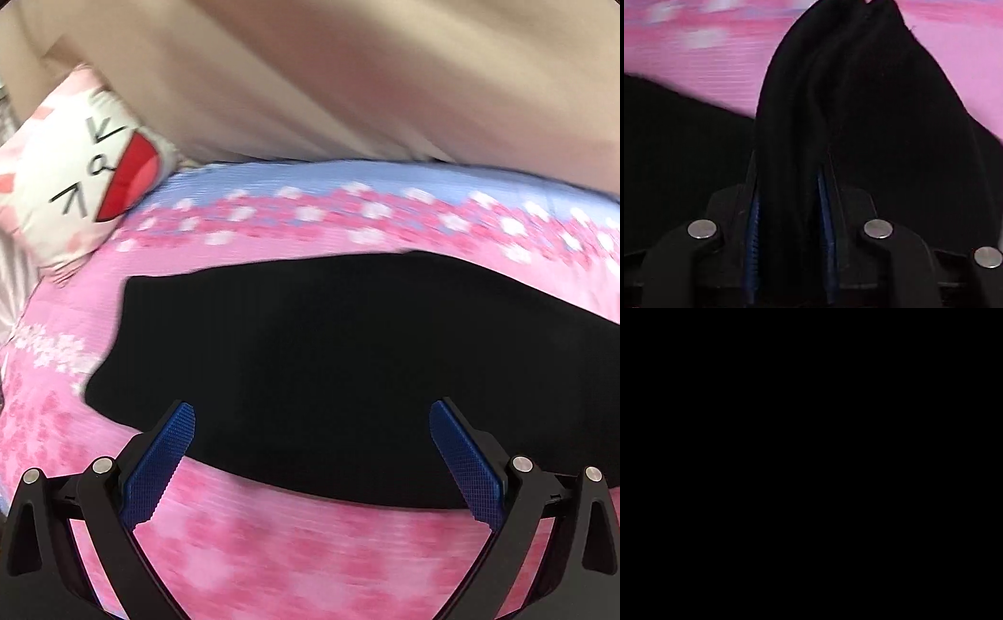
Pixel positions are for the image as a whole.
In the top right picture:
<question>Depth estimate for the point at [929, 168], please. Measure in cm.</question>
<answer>The camera is 22.5 centimetres from the point at [929, 168].</answer>
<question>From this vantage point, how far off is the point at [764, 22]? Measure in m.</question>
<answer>Estimated at 0.354 metres.</answer>
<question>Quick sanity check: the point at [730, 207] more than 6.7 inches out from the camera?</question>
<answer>No.</answer>
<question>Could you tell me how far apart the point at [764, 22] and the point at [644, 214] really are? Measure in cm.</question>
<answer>Best guess: 22.2 centimetres.</answer>
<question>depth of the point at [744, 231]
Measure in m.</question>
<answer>Roughly 0.085 metres from the viewpoint.</answer>
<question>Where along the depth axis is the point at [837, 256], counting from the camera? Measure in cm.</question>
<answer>I'd estimate 8.0 centimetres.</answer>
